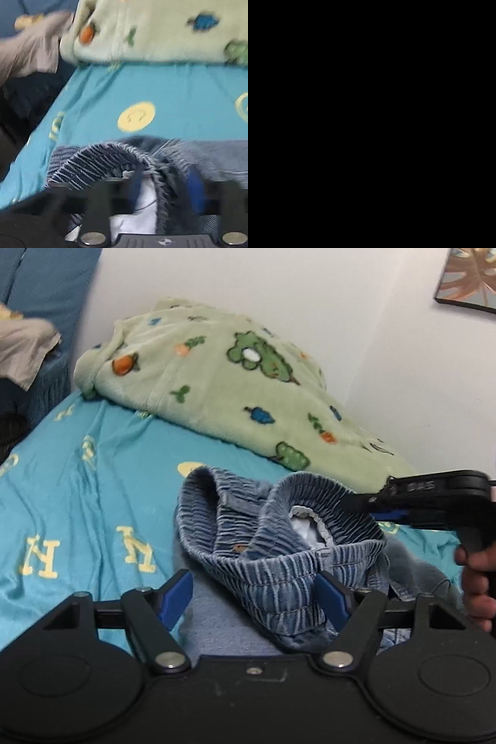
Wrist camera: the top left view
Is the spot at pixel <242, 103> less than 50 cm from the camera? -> Yep
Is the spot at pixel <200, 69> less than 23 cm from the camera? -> Nope
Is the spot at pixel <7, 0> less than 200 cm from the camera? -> Yep
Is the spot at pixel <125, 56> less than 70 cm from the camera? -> Yep
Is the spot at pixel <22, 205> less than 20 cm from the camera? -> Yep
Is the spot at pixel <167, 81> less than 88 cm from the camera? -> Yep
